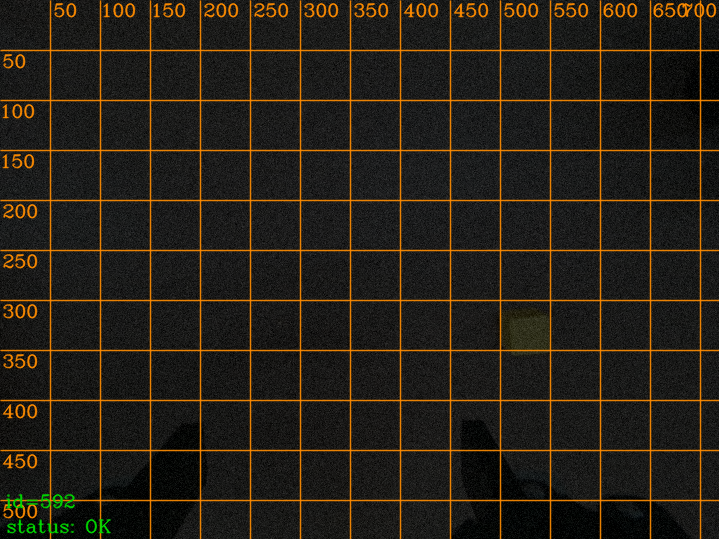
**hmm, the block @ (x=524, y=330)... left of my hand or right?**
right

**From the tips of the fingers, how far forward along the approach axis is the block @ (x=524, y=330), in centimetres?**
37.9 cm

